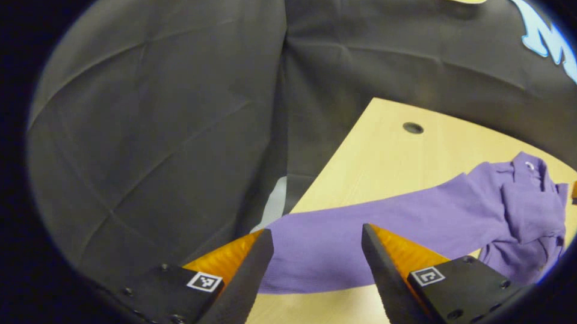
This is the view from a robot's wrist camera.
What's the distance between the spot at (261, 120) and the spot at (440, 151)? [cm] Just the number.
67.8
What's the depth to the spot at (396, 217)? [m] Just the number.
0.251
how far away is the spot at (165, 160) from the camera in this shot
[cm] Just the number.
51.8
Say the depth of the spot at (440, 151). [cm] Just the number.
35.9
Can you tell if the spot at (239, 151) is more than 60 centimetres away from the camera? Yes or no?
Yes.
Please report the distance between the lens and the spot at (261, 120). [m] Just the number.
0.802
